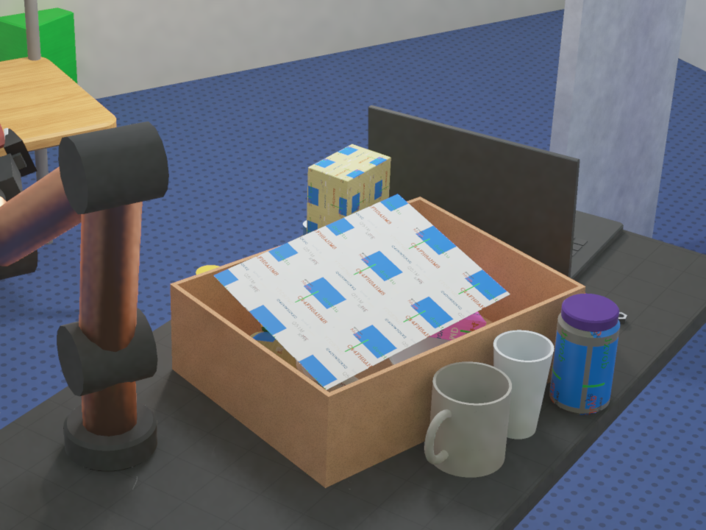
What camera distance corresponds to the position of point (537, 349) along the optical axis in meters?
1.798

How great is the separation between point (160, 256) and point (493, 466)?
1.989 metres

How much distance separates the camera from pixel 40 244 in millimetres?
1673

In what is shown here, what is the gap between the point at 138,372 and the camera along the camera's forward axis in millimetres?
1690

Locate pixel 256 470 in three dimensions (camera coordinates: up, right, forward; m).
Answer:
(-0.228, -0.108, 1.733)

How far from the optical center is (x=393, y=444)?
1757 millimetres

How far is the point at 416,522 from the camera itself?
1661mm

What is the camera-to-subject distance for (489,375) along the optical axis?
5.780ft

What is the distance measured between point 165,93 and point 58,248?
0.961m

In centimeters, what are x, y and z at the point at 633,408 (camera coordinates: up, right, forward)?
(-29.0, 56.5, 313.1)

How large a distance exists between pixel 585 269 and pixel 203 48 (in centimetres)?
257.7

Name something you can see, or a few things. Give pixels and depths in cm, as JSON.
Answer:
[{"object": "mug", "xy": [466, 425], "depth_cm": 170.2}, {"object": "laptop", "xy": [493, 188], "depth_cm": 209.4}]

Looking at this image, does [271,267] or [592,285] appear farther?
[592,285]

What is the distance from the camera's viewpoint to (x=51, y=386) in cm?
312.9

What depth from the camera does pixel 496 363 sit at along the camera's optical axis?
1.769 metres

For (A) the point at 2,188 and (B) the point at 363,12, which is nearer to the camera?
(A) the point at 2,188

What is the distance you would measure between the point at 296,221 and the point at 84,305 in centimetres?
216.9
